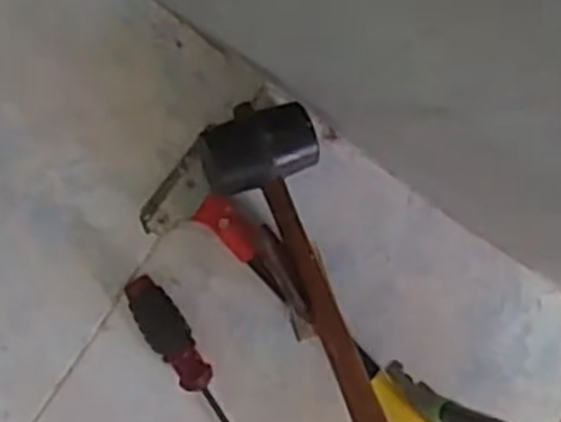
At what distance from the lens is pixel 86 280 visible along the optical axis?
719 millimetres

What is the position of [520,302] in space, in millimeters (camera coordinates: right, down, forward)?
(218, 83, 763)

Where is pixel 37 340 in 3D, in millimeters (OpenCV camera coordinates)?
(-203, 109, 714)

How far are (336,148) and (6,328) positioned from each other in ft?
1.035

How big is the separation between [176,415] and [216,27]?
32.7 cm

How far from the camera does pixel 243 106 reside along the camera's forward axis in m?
0.697

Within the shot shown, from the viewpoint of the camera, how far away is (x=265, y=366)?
0.719 metres

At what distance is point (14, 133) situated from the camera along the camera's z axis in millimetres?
703

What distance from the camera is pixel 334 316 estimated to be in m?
0.671

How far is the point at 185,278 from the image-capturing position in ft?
2.325

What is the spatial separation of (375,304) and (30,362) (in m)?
0.296

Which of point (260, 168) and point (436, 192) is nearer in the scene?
point (260, 168)

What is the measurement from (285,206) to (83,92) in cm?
19.2

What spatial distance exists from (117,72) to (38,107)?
0.230ft

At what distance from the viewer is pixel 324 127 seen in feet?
2.415

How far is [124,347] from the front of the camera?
2.329 ft

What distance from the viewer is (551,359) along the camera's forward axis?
30.22 inches

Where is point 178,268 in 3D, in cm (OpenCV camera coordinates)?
(-8.4, 4.8, 70.7)

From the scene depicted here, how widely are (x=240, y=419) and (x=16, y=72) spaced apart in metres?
0.340
